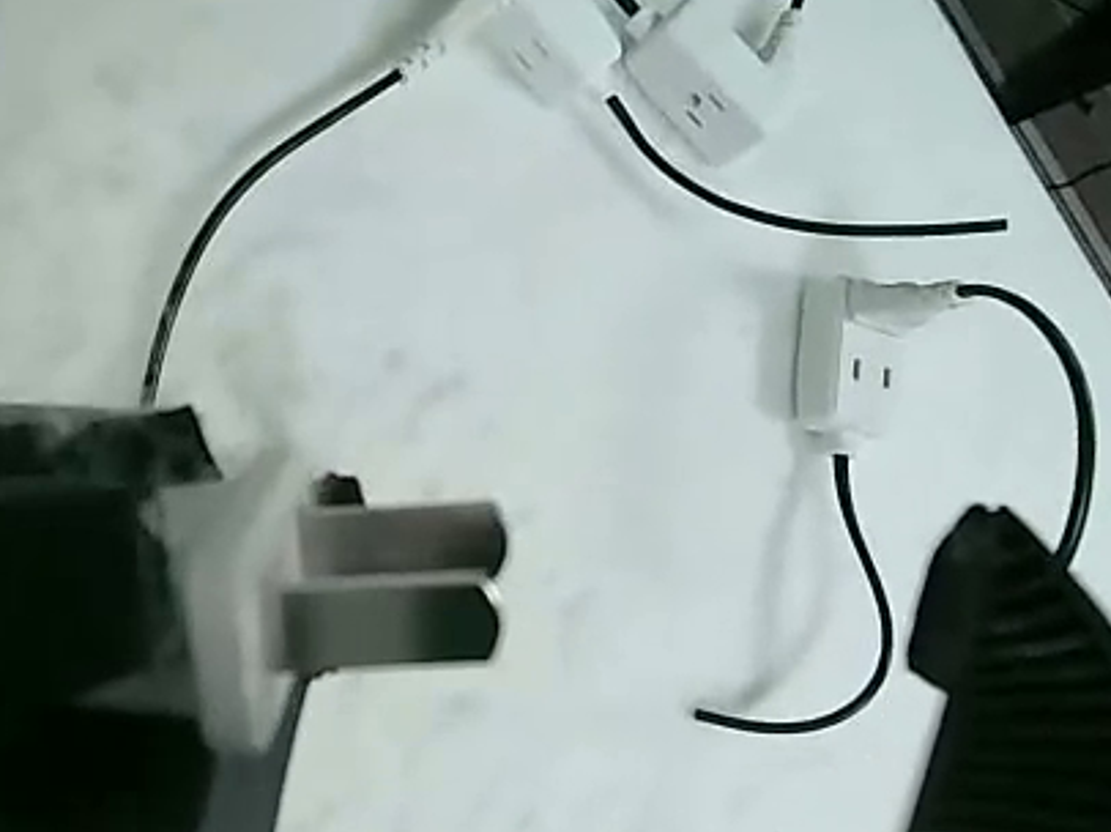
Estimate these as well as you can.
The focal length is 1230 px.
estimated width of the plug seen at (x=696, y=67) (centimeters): 3.3
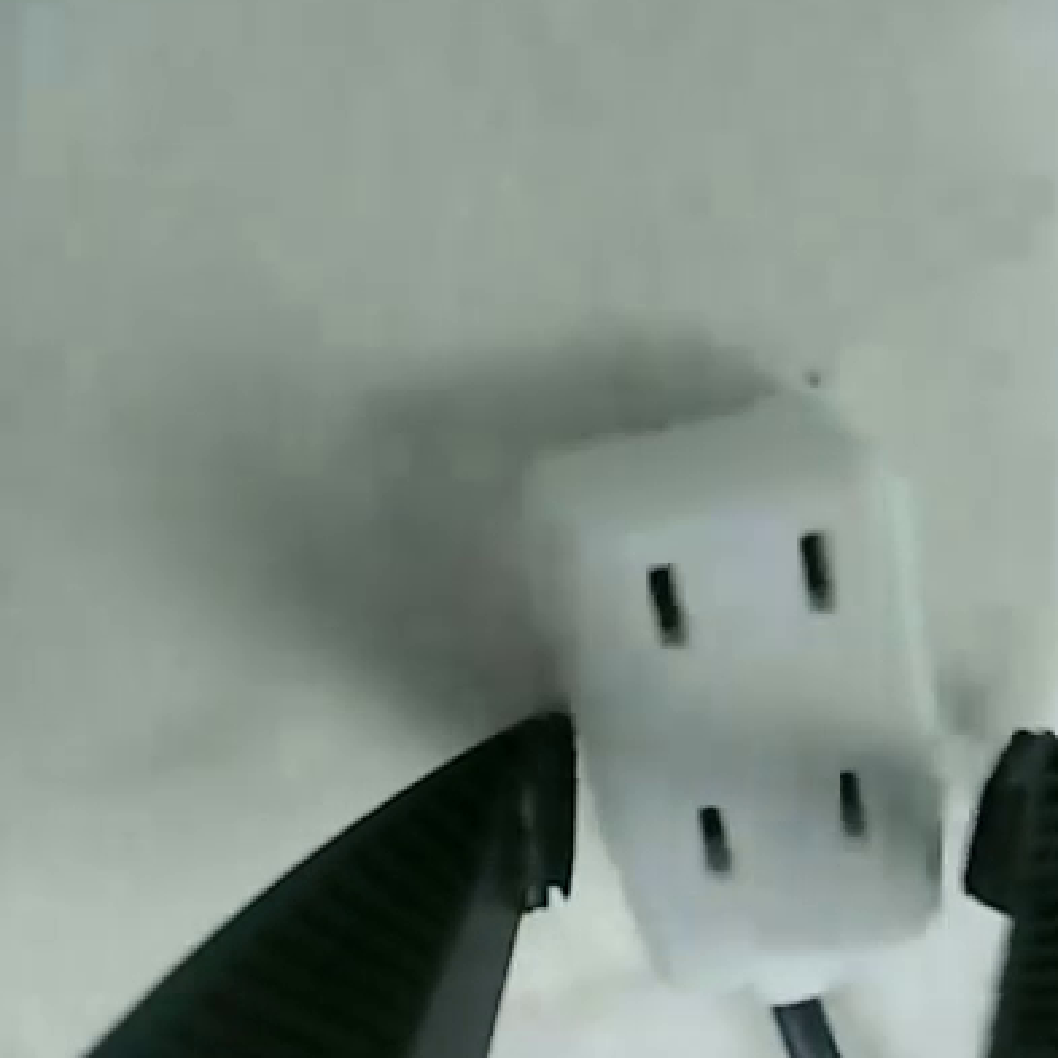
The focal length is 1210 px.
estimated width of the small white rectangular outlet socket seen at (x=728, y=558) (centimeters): 3.3
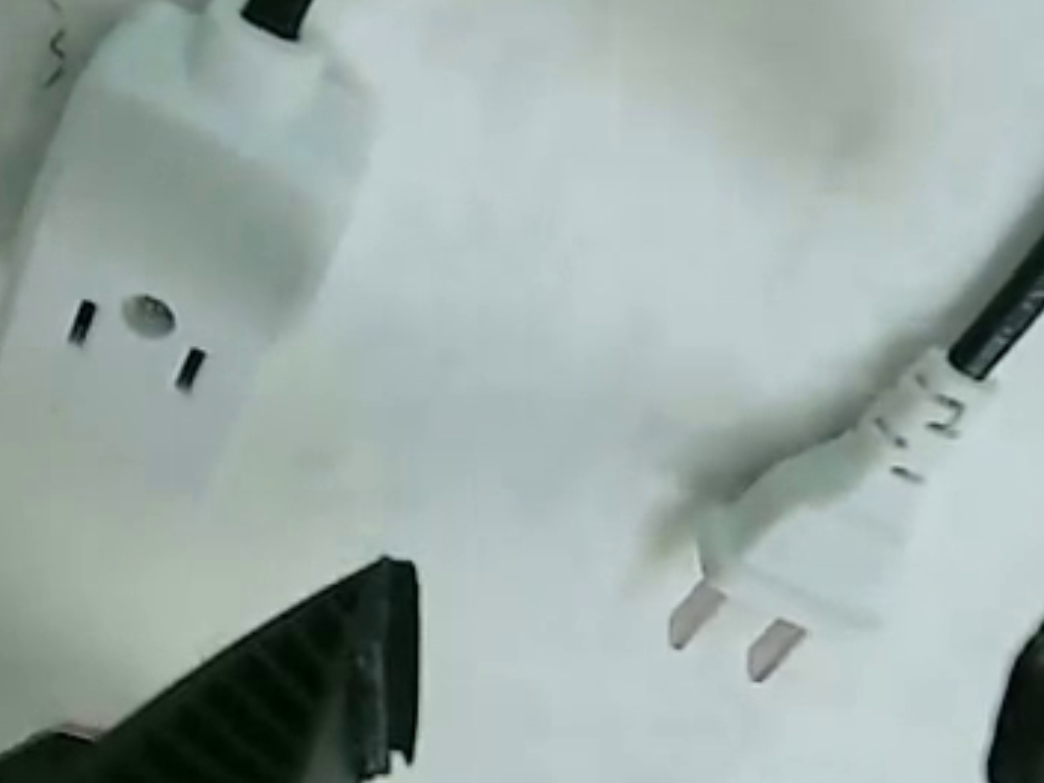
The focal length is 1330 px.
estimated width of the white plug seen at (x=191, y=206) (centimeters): 2.8
